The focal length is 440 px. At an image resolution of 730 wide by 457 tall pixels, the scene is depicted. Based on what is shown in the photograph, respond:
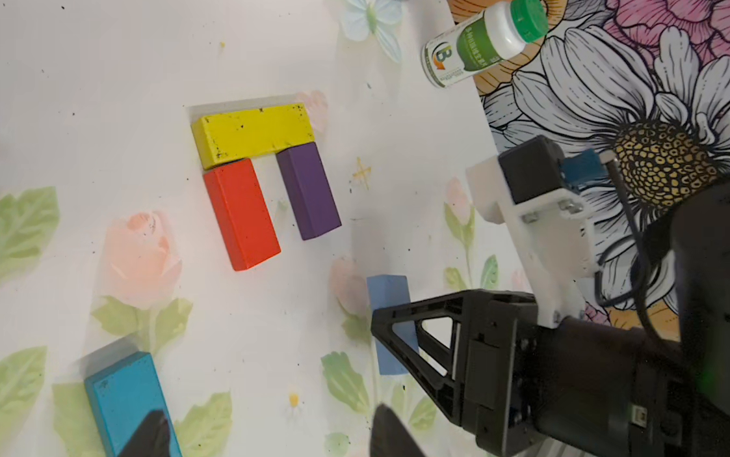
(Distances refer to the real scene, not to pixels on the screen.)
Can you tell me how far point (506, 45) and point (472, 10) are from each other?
0.687ft

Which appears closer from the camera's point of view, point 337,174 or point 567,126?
point 337,174

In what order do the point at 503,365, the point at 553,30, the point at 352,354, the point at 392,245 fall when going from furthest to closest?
the point at 553,30, the point at 392,245, the point at 352,354, the point at 503,365

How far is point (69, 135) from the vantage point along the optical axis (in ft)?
0.659

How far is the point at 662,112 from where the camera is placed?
0.543 m

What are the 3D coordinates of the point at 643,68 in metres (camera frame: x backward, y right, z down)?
(-0.538, 0.294, -0.166)

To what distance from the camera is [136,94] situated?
0.232 meters

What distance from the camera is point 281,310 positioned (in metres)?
0.287

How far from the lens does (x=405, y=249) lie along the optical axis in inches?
15.58

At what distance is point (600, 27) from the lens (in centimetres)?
54.4

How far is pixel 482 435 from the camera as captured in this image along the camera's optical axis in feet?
0.819

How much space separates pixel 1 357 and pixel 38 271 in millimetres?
37

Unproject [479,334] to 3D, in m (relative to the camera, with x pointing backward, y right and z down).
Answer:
(-0.255, 0.057, 0.051)

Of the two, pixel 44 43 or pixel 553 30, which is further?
pixel 553 30

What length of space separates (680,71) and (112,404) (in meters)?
0.597

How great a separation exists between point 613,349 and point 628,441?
0.035 m

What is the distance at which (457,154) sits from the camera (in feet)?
1.619

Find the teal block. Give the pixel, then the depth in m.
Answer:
[130, 405], 0.197 m
